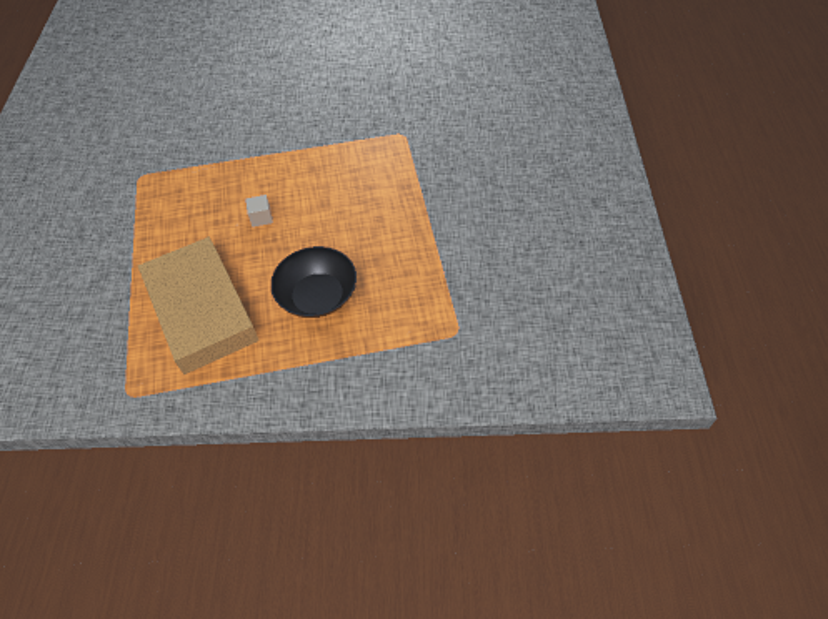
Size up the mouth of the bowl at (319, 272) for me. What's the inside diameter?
About 95 mm.
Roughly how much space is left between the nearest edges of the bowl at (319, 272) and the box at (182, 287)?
About 34 mm.
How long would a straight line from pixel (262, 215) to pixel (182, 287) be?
About 141 mm.
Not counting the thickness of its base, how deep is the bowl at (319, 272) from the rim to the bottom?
About 26 mm.
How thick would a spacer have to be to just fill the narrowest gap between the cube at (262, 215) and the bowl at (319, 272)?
About 85 mm.
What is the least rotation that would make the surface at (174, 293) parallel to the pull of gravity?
About 90°.
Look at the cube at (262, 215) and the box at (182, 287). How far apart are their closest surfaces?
About 56 mm.
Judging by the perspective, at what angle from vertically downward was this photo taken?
About 34°.
